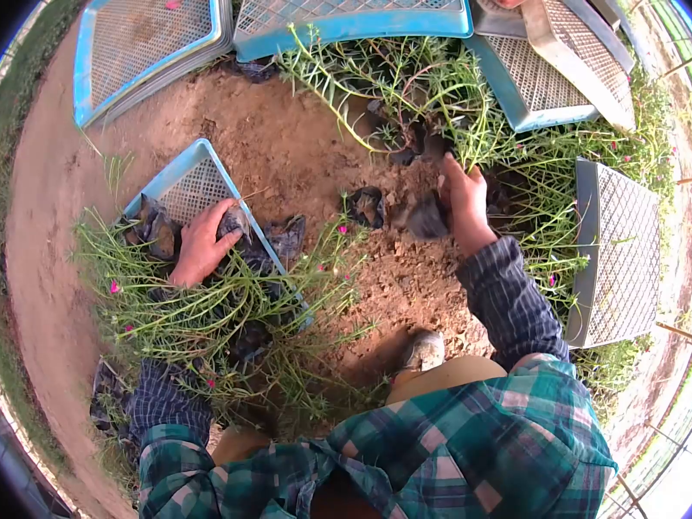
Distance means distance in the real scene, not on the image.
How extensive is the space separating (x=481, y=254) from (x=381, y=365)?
0.36 metres

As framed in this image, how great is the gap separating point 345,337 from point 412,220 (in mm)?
292

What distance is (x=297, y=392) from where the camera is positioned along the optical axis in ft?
1.41

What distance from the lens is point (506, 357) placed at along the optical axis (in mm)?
298

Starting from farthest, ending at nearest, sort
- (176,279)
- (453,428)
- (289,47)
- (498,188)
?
1. (498,188)
2. (176,279)
3. (289,47)
4. (453,428)

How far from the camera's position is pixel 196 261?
1.204 ft

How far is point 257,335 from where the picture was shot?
494 millimetres

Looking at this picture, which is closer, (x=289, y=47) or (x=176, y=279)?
(x=289, y=47)

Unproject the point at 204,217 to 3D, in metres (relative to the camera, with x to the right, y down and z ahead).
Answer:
(-0.240, -0.071, 0.405)

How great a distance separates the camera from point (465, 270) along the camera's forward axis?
354 millimetres

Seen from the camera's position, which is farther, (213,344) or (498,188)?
(498,188)

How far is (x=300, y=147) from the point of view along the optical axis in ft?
1.61

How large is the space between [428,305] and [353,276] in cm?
17.8

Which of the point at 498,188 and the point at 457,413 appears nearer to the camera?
the point at 457,413

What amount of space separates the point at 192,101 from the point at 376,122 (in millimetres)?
417

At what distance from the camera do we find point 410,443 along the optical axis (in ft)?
0.59

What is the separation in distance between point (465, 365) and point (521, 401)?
87 millimetres

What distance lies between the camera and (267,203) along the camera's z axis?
0.51 m

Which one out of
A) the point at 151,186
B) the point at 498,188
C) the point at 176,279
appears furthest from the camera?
the point at 498,188

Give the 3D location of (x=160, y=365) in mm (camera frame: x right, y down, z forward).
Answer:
(-245, 138, 267)

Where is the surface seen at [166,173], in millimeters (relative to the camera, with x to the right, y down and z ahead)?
(-352, -166, 416)

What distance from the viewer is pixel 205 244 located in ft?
1.25

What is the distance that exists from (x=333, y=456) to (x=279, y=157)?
49.5 cm
